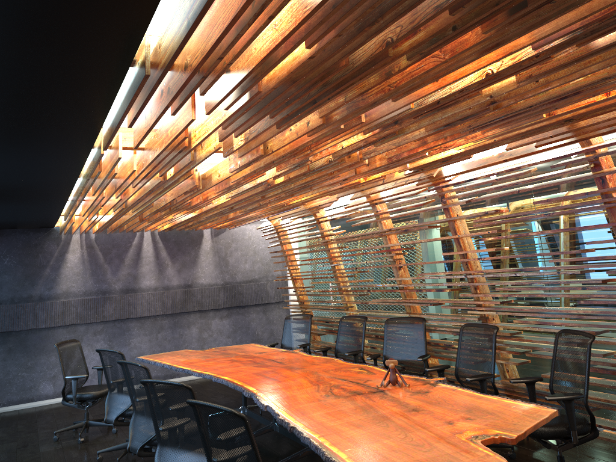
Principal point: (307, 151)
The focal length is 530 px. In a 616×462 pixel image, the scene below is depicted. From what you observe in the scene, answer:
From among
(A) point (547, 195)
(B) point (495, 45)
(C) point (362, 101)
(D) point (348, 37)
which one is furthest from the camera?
(A) point (547, 195)

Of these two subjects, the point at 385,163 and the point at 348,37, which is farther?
the point at 385,163

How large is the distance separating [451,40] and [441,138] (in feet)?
6.78

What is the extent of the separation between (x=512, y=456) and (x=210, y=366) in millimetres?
3625

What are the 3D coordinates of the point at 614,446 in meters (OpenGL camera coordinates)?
(3.00, -2.88, -5.17)

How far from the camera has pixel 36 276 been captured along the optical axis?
9571mm

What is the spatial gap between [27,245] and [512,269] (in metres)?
8.37

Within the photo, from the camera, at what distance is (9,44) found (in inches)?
96.1

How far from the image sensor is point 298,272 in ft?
31.0

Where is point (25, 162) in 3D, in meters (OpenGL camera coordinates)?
(-2.47, -0.09, -4.61)

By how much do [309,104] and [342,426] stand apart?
2.31 meters

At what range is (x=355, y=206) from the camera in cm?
742

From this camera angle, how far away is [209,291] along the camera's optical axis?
10.9 meters

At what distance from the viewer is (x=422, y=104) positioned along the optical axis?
137 inches

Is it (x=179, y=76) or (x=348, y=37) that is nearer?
(x=348, y=37)

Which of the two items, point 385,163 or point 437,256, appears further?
point 437,256

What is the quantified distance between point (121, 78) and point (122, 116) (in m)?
0.33

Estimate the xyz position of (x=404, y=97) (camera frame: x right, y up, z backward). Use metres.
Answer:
(0.60, 0.34, -3.27)

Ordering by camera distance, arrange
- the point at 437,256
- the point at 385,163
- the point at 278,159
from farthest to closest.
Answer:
the point at 437,256 > the point at 385,163 > the point at 278,159

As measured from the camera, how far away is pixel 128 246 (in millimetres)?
10418

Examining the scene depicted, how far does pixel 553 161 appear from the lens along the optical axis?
20.5 ft

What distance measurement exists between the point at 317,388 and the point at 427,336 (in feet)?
8.95

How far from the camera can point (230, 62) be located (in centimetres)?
254
